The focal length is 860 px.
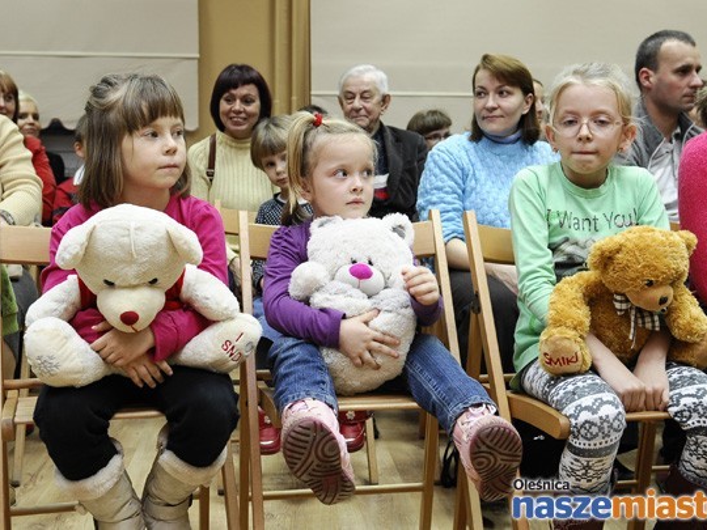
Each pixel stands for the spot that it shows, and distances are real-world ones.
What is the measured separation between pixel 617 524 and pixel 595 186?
2.75ft

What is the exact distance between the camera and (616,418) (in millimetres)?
1615

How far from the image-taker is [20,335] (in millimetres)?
2554

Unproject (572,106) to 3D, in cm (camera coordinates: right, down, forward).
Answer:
(50, -36, 197)

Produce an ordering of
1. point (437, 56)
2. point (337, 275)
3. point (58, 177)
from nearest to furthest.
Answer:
point (337, 275), point (58, 177), point (437, 56)

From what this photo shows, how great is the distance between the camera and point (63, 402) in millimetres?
1527

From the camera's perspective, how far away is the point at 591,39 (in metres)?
5.02

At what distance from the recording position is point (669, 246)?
5.53 feet

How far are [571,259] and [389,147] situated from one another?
1396mm

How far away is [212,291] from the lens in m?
1.64

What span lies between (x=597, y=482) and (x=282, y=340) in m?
0.69

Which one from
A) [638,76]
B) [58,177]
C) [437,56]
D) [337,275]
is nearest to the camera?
[337,275]

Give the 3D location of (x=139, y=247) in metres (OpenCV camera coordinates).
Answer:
(-0.38, -0.03, 1.51)

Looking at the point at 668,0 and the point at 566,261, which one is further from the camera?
the point at 668,0

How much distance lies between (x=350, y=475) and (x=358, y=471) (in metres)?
1.09

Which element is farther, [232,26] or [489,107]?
[232,26]

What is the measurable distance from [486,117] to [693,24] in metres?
3.11

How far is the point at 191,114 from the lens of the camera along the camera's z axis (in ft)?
15.3

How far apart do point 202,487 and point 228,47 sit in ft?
11.0

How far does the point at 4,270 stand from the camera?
1992 millimetres

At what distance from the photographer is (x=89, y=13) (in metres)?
4.66

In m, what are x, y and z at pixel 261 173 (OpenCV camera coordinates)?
(-0.34, -0.33, 3.13)
